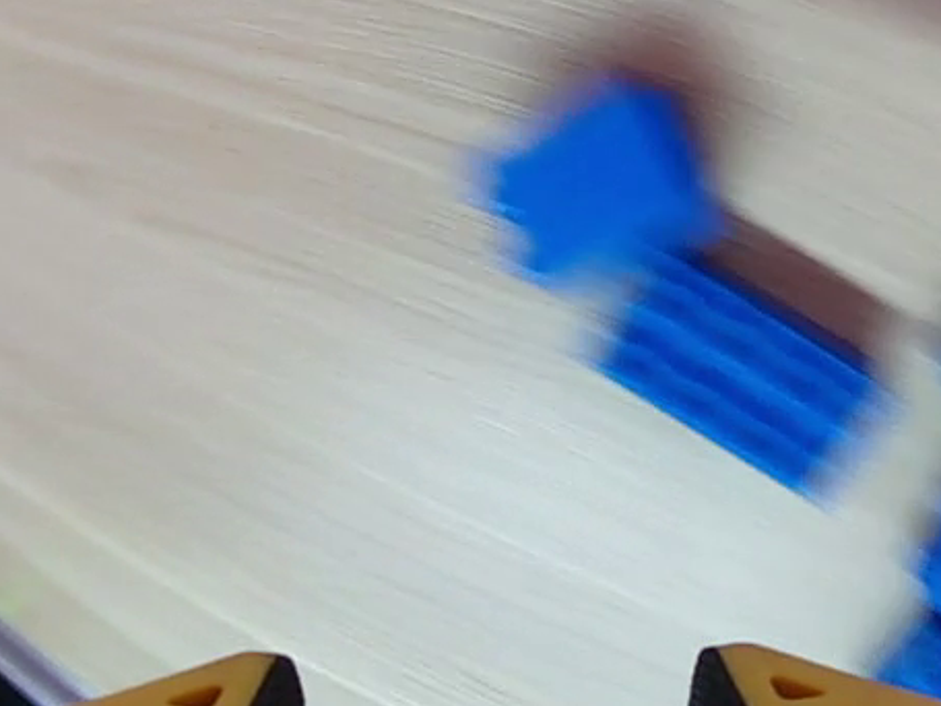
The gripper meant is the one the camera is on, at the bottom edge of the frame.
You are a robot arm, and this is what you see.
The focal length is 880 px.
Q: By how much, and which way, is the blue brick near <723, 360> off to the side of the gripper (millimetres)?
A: 49 right
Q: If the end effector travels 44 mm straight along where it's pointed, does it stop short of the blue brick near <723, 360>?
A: yes
